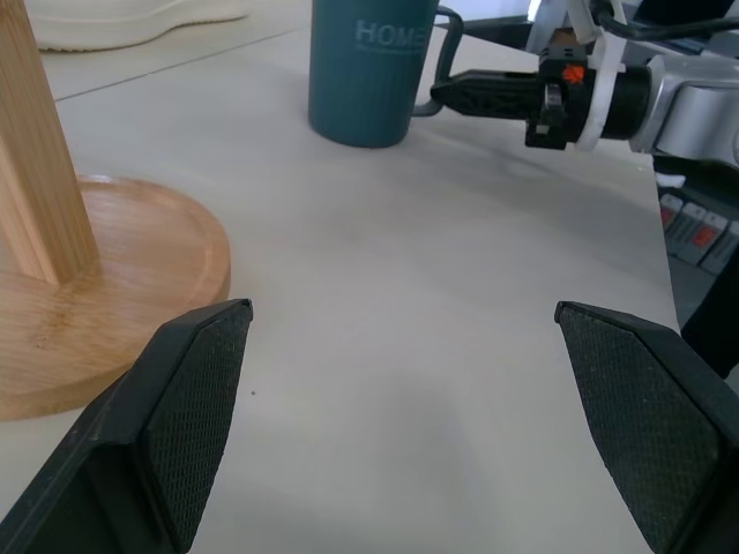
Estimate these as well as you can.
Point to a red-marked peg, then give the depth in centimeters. No red-marked peg in view.
